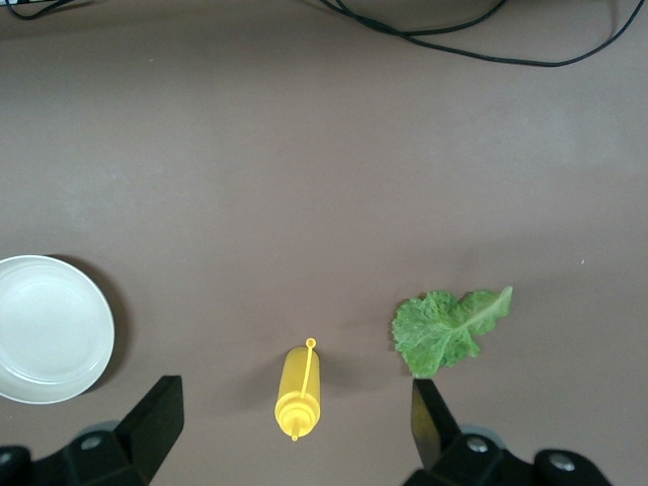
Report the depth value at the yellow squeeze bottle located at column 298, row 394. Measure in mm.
Somewhere near 415 millimeters.

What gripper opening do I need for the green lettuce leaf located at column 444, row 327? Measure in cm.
10.5 centimeters or so.

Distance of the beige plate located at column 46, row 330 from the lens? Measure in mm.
Somewhere near 524 millimeters.

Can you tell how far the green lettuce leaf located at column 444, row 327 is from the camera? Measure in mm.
Looks like 530 millimeters.

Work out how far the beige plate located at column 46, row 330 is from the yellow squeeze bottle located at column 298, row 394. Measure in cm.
Best guess: 36.8 centimeters.

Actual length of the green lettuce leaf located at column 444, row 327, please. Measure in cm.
Approximately 17.1 centimeters.

